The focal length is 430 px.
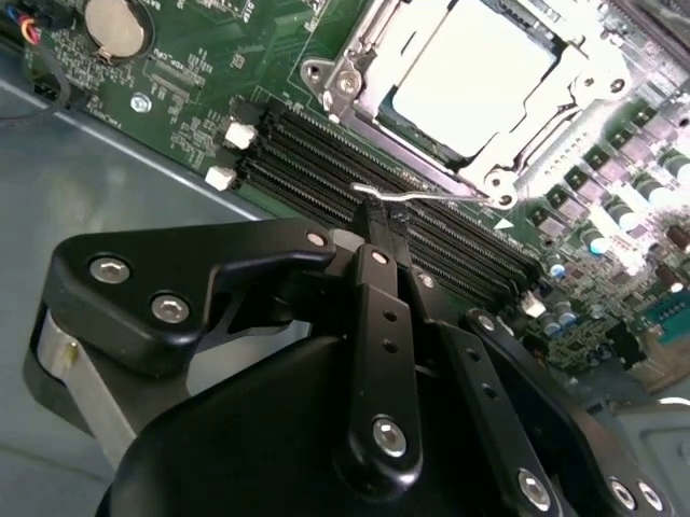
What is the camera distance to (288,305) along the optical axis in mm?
108

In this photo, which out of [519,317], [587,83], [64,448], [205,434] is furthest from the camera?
[519,317]

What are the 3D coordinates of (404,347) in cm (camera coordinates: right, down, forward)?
(1.2, 1.8, 8.4)

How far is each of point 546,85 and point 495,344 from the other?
9.6cm

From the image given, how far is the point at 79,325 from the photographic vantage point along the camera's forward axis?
0.068 metres

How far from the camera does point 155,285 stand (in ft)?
0.242

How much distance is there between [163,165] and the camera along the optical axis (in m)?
0.178

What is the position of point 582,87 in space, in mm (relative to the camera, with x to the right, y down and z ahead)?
(83, -59, 148)

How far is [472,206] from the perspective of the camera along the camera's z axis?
0.184m

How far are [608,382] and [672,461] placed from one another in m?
0.060

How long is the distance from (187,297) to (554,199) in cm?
15.9

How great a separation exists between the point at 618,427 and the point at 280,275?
0.561ft

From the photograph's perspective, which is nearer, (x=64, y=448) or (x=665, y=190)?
(x=64, y=448)

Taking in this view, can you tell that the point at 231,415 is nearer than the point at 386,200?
Yes

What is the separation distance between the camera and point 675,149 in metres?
0.164

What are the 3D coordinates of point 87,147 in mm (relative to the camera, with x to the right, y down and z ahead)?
(-98, -42, 163)

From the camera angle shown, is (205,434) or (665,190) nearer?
(205,434)

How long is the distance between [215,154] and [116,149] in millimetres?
38

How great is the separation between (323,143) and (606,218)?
0.125 meters

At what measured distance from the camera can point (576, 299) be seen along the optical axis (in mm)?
211

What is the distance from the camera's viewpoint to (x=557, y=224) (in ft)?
0.587

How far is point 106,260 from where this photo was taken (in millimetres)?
74

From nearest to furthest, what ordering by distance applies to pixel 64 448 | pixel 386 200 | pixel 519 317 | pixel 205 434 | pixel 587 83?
pixel 205 434
pixel 64 448
pixel 587 83
pixel 386 200
pixel 519 317
